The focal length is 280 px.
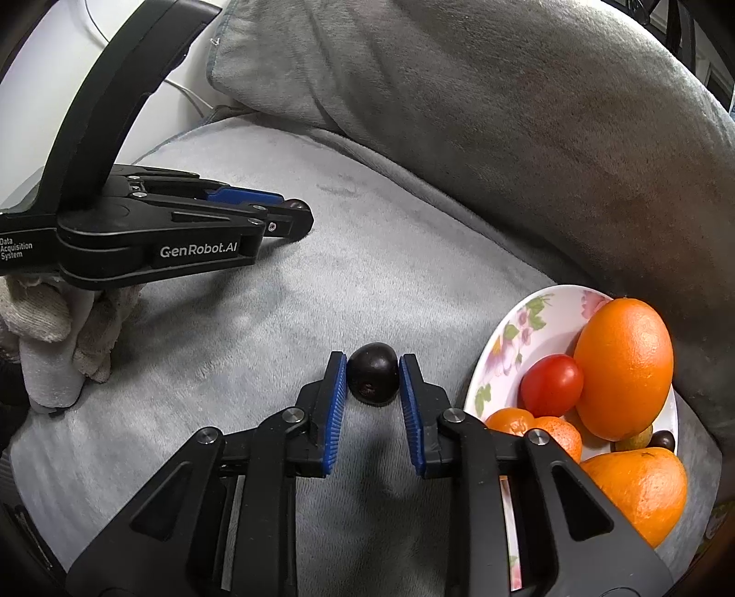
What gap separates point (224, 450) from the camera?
6.4 cm

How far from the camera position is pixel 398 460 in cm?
11.0

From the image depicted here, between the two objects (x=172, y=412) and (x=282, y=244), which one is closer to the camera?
(x=172, y=412)

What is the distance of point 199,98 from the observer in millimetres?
253

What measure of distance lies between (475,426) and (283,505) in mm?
56

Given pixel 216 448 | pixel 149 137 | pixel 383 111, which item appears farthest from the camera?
pixel 149 137

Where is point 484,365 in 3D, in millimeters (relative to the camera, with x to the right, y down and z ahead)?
(48, 32, 108)

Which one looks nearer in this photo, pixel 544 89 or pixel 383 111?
pixel 544 89

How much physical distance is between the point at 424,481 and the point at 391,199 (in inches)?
7.31

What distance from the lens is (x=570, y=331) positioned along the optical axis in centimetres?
13.5

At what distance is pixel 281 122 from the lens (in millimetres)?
266

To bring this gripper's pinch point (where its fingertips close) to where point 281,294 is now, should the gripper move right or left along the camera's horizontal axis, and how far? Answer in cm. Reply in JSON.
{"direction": "left", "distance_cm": 5.0}

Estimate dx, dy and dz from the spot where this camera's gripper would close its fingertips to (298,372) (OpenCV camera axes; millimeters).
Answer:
(-35, 4, 1)

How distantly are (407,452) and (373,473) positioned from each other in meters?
0.018

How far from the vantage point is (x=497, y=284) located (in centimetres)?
17.0

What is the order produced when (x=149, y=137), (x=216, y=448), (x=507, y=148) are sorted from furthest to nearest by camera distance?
(x=149, y=137) > (x=507, y=148) > (x=216, y=448)

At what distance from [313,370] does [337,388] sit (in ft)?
0.133

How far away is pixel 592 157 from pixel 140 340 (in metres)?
0.282

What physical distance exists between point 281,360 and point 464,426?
94 mm

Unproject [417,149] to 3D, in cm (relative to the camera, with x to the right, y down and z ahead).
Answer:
(3.8, -11.0, 20.0)

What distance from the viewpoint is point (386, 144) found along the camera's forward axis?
0.724 ft

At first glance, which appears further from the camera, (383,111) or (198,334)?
(383,111)

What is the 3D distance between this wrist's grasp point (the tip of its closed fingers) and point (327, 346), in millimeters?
25

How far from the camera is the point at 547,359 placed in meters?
0.113

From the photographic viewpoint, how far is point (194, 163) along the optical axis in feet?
0.735

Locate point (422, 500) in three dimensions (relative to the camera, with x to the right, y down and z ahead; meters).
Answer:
(0.024, 0.095, 0.099)

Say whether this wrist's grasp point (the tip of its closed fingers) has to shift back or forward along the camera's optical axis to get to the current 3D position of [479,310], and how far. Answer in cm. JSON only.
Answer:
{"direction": "forward", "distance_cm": 2.9}
